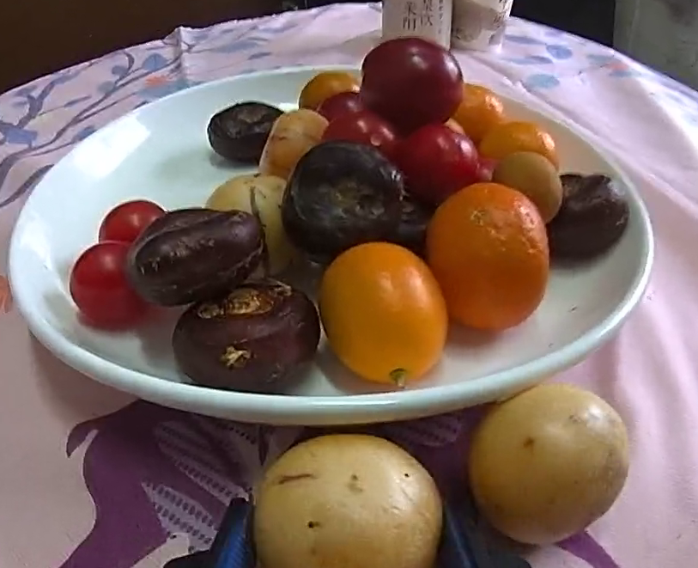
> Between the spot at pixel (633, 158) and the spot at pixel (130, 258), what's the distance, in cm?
29.8 centimeters
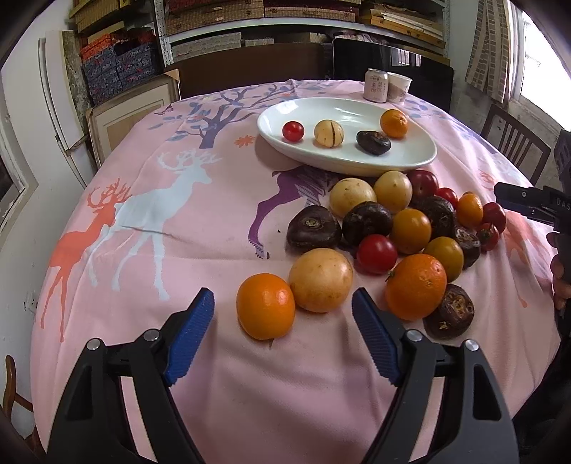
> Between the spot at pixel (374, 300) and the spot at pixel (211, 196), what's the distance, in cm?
18.6 centimeters
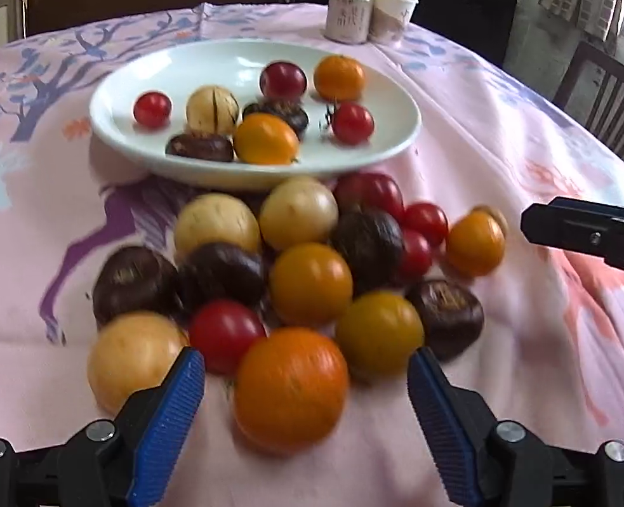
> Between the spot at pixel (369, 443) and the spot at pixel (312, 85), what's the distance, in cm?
32.7 centimeters
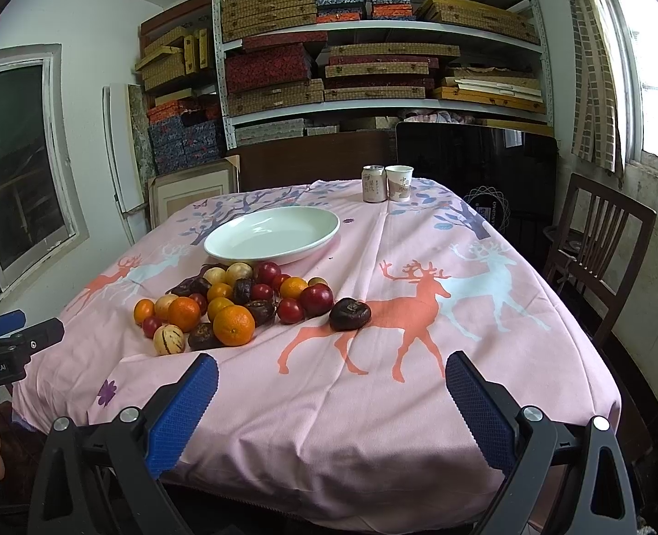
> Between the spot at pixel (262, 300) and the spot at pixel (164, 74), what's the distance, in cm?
183.0 centimeters
